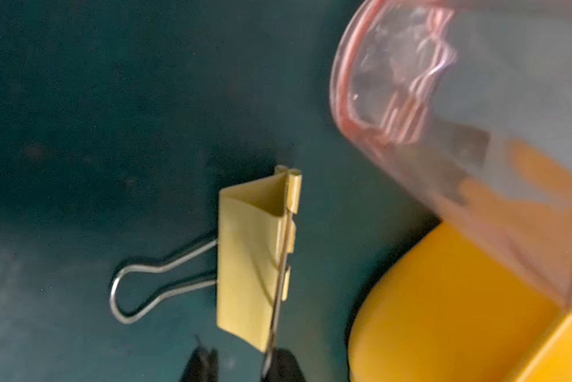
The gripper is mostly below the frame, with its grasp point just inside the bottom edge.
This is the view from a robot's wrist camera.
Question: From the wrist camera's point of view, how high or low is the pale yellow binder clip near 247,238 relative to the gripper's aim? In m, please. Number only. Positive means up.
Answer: 0.020

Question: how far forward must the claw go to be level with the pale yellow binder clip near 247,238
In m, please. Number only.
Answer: 0.022

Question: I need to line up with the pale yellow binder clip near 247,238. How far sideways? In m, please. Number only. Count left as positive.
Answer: -0.001

